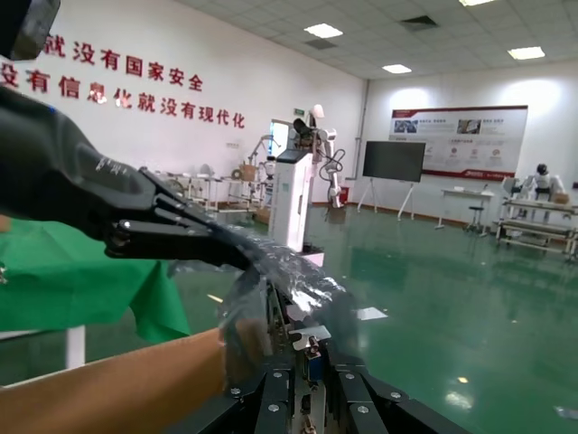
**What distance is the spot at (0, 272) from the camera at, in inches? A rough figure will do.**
about 25 inches

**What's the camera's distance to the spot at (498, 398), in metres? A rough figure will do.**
about 1.76 metres

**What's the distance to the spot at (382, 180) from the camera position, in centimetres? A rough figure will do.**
about 753 centimetres

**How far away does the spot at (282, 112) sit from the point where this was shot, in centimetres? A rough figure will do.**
about 687 centimetres

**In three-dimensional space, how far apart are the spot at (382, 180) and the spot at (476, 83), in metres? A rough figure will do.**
about 2.49 metres

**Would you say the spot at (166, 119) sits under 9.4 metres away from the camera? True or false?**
true

